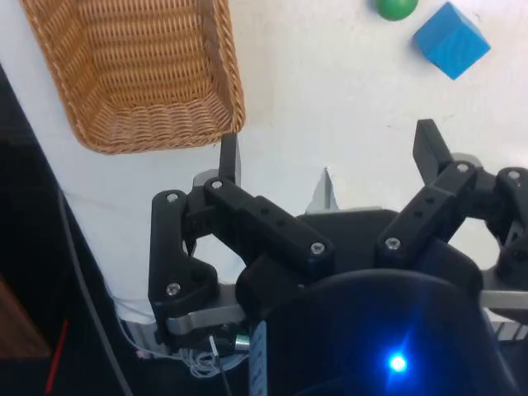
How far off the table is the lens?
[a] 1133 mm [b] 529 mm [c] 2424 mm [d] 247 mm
b
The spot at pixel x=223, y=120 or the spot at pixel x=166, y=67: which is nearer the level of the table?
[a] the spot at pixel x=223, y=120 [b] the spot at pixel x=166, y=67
b
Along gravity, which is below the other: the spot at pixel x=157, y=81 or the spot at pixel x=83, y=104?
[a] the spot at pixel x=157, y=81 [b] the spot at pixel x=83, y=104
a
